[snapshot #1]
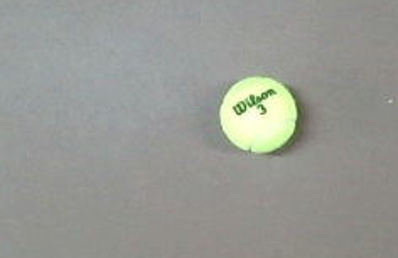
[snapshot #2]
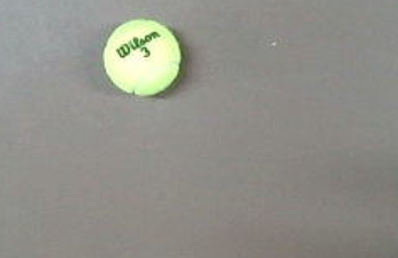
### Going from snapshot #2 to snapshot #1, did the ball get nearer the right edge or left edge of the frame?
right edge

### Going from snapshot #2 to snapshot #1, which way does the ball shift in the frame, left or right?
right

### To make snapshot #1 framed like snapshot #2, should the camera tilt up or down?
down

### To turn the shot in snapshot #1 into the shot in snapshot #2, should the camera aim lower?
yes

